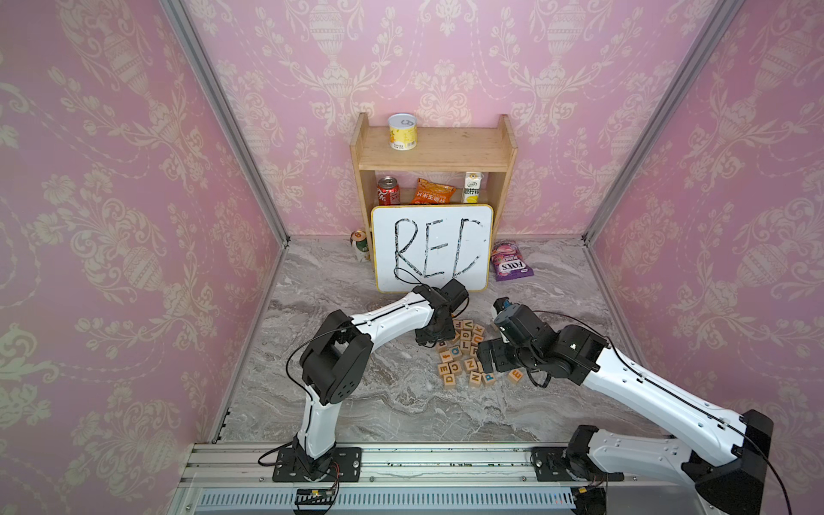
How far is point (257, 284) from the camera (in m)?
1.103
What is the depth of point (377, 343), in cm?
54.3
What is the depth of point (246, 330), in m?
1.026
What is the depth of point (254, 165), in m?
1.005
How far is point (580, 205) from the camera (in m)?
1.153
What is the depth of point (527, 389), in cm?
86.7
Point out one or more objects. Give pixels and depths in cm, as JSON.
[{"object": "small milk carton", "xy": [473, 181], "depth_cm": 89.6}, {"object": "wooden shelf", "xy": [492, 151], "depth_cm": 84.2}, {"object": "purple candy bag", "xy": [509, 262], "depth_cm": 110.8}, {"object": "green white bottle", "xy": [359, 240], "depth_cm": 107.4}, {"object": "orange snack bag", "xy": [426, 192], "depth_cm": 99.5}, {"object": "red soda can", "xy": [388, 187], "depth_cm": 91.3}]
